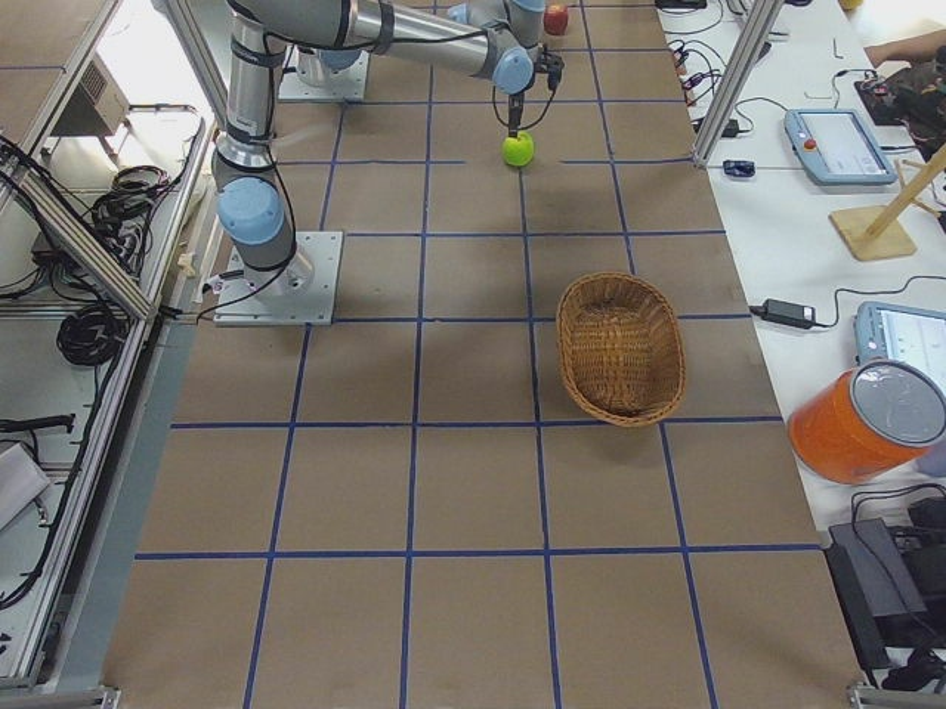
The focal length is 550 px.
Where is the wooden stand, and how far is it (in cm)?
(869, 232), 137.1 cm
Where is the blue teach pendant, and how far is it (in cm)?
(832, 146), 151.8 cm
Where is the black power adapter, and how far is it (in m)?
(798, 313), 1.247 m
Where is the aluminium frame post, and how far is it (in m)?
(757, 31), 1.101 m
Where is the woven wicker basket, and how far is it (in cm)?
(621, 344), 112.7 cm
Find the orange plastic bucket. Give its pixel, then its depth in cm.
(855, 426), 93.6 cm
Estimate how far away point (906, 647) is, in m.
0.91
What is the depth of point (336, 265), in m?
1.25
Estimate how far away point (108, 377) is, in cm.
185.2
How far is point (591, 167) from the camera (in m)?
1.41
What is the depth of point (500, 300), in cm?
121.2
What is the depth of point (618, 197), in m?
1.36
